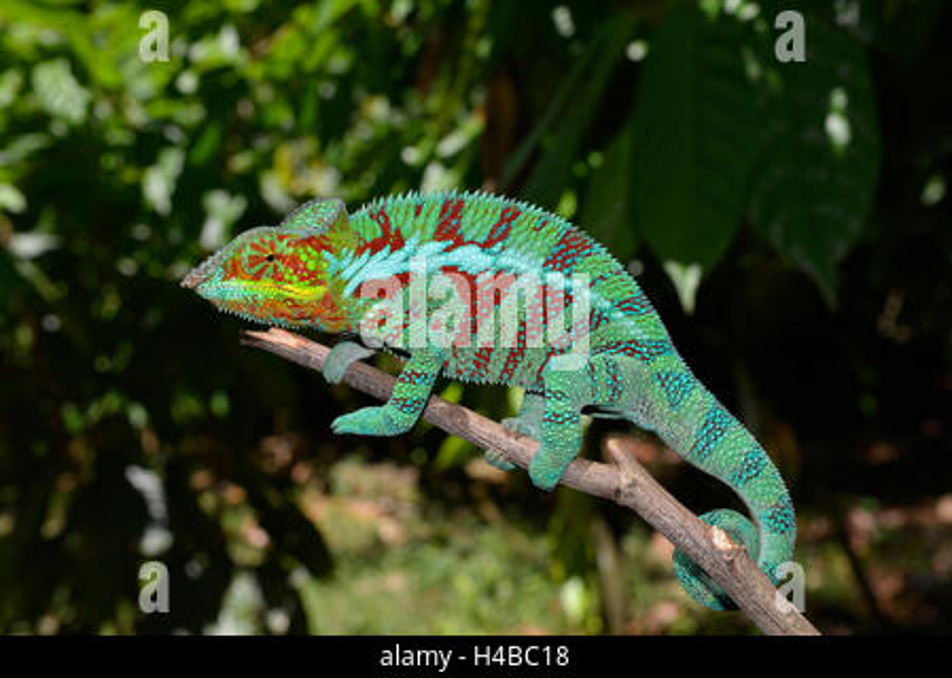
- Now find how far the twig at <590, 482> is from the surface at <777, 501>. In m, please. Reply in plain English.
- Straight-line distance, the surface at <777, 501> to the twig at <590, 482>: 0.076 metres.
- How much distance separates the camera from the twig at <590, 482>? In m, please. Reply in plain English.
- Relative to the camera, the twig at <590, 482> sits at a depth of 0.592 metres.
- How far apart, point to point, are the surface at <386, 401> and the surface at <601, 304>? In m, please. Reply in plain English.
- The straight-line distance between the surface at <386, 401> and the surface at <601, 304> is 0.098 metres.
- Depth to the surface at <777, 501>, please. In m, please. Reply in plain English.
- The distance from the camera to the surface at <777, 501> is 0.582 metres.
